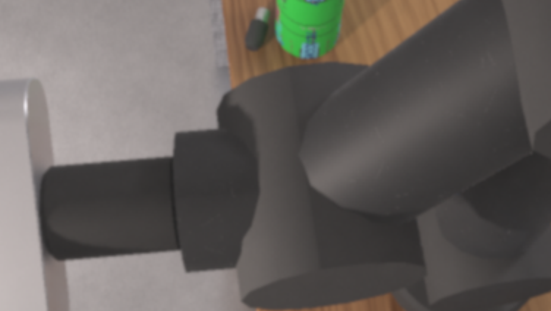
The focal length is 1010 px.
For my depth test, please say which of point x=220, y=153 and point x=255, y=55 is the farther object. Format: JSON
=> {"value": "point x=255, y=55"}
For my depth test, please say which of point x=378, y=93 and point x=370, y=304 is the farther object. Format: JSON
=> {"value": "point x=370, y=304"}
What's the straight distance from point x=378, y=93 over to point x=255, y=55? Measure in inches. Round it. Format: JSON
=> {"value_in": 16}
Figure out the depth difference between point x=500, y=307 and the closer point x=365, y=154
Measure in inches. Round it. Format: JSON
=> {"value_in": 12}
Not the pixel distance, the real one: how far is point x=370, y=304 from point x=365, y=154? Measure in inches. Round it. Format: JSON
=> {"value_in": 14}
